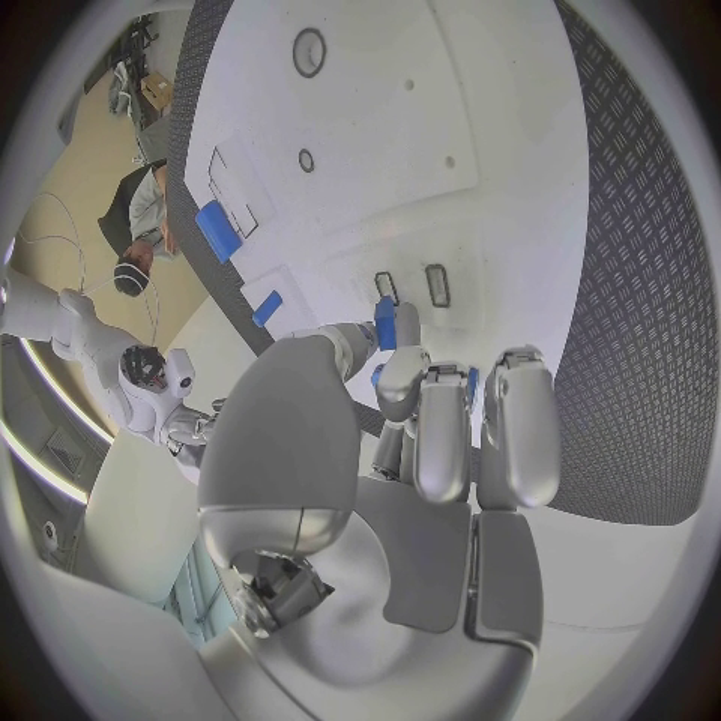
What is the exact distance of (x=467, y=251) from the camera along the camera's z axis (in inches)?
3.37

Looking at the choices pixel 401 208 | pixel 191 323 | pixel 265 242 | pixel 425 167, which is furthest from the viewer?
pixel 191 323

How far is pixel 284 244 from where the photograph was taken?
0.533ft

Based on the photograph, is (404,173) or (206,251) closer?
(404,173)

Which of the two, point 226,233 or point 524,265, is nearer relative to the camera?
point 524,265

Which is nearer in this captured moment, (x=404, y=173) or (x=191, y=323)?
(x=404, y=173)

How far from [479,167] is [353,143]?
0.058 m

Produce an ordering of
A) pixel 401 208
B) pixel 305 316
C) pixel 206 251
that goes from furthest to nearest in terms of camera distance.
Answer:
1. pixel 206 251
2. pixel 305 316
3. pixel 401 208

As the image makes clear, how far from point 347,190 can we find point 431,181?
0.152ft

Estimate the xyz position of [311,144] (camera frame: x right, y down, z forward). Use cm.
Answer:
(-2.8, -9.6, 8.5)

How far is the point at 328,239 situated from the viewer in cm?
13.3

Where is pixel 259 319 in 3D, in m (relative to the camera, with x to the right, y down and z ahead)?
(-0.109, -0.038, 0.195)

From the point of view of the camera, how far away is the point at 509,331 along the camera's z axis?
0.101 meters

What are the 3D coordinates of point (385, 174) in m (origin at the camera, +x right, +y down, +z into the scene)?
(0.010, -0.071, 0.080)

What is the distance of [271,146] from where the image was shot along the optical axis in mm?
97

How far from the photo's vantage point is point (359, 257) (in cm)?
12.7

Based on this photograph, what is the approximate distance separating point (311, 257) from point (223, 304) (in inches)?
17.09

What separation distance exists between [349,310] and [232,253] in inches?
6.19

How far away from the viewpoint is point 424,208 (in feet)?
0.280

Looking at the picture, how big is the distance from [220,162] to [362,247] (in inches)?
5.18

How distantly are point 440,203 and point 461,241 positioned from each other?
1.7cm

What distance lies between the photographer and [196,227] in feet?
0.850

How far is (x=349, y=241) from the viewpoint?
0.124 meters
